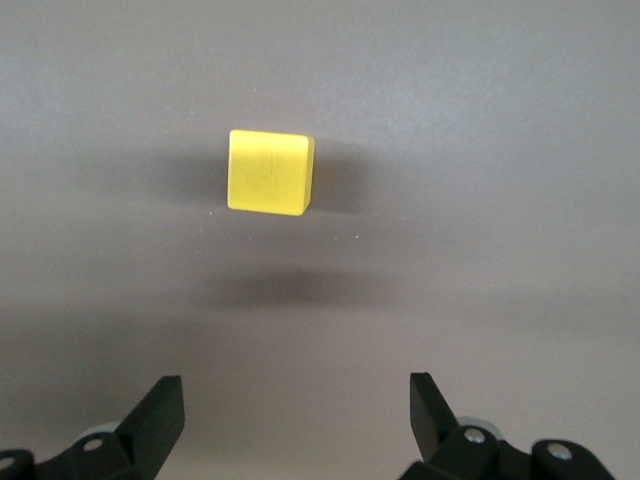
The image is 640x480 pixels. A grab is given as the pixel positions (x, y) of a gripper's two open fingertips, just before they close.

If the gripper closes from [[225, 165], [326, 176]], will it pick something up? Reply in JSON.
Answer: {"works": true}

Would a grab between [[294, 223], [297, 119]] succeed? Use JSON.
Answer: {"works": true}

